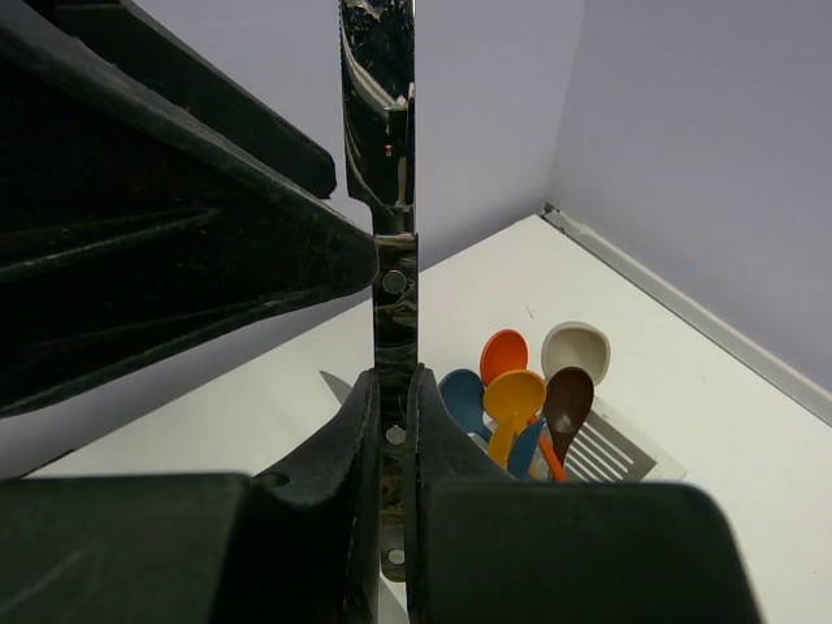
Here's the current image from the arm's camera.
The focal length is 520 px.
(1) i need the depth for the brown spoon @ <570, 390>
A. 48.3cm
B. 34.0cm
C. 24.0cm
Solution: B. 34.0cm
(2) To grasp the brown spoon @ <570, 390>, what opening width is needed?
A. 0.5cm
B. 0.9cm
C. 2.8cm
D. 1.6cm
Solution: C. 2.8cm
